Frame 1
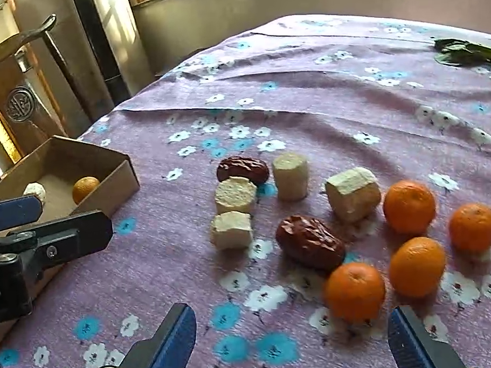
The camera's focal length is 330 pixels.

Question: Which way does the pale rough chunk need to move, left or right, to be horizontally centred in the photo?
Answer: Left

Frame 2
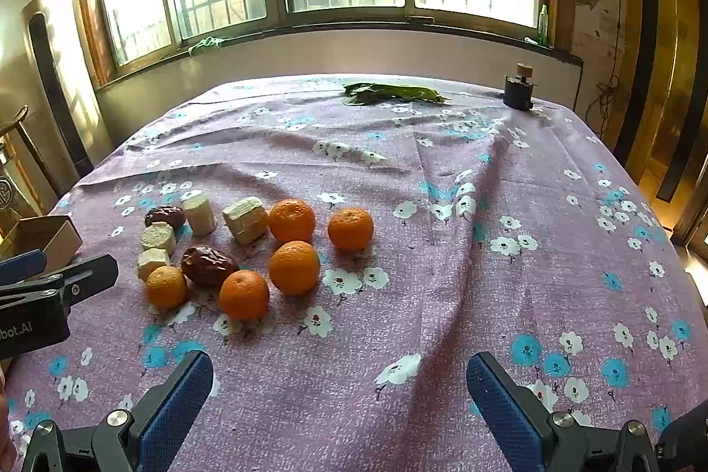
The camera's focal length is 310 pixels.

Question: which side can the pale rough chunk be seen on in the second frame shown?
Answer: Left

